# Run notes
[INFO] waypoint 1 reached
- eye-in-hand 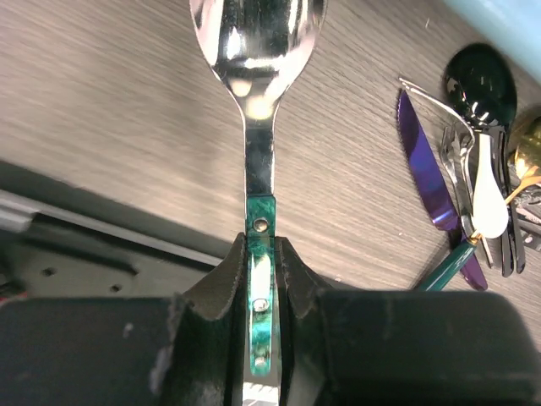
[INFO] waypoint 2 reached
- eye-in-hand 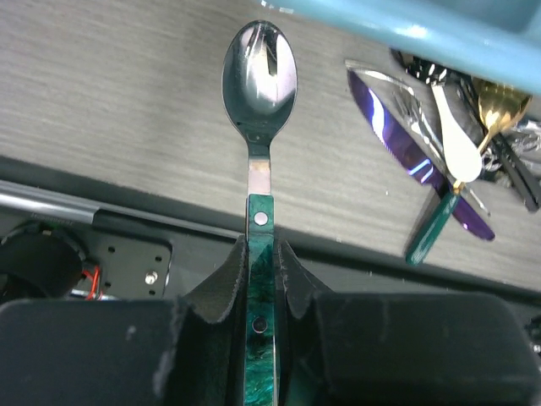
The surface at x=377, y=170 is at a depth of twenty-eight centimetres.
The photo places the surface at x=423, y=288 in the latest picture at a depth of thirty-four centimetres.
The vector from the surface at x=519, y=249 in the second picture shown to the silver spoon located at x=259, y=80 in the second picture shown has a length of thirty-three centimetres.
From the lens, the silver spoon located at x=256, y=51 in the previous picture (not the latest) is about eleven centimetres away.
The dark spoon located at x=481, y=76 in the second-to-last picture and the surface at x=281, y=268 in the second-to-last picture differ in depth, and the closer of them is the surface at x=281, y=268 in the second-to-last picture.
